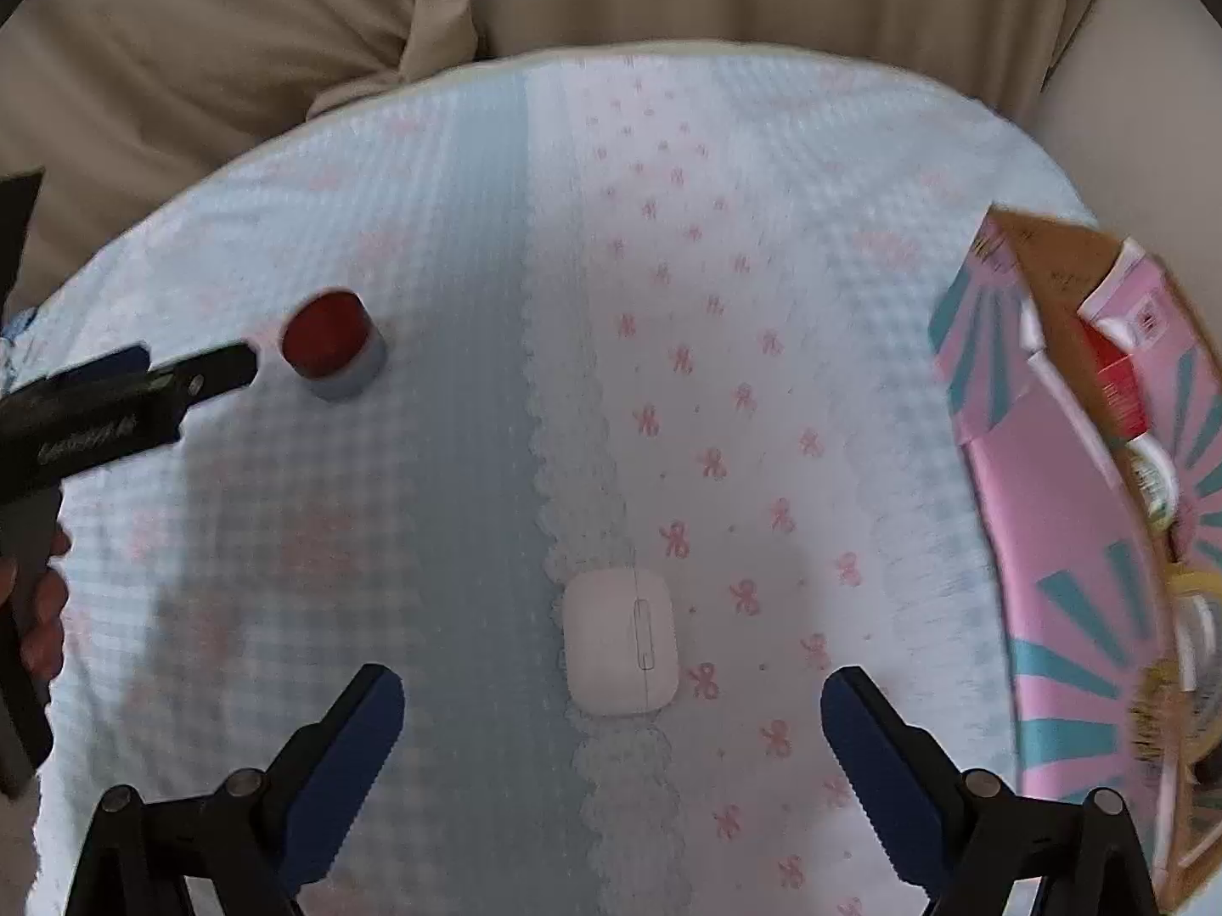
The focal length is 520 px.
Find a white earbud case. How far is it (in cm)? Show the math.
Location: (621, 640)
Edges: (608, 567), (629, 715)
Apparent size = √((629 - 608)² + (715 - 567)²) = 149 px
Real size ≈ 6.2 cm
Depth = focal length × real size / apparent size = 520 × 6.2 / 149 = 21.6 cm
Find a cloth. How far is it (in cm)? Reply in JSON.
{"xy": [454, 285], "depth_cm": 28.5}
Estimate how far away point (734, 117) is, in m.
0.327
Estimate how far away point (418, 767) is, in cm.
19.7
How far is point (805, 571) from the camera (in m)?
0.214
